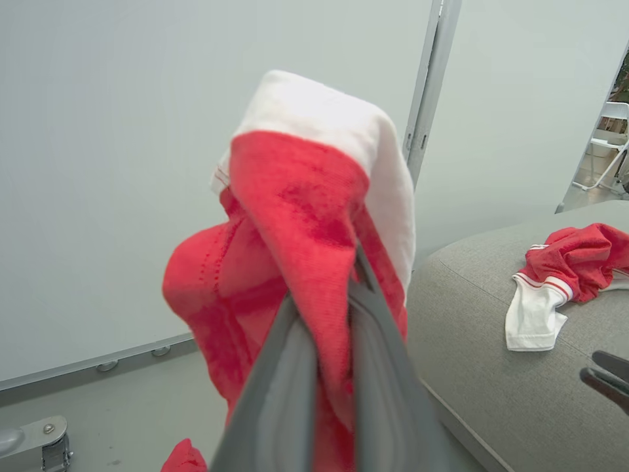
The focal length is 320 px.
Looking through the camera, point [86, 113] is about 43.4cm away.
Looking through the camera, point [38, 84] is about 39.4cm away.
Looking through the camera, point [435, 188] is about 89.1cm away.
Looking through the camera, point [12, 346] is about 52.3cm away.
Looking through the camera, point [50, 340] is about 55.0cm away.
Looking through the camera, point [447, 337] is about 52.3cm away.
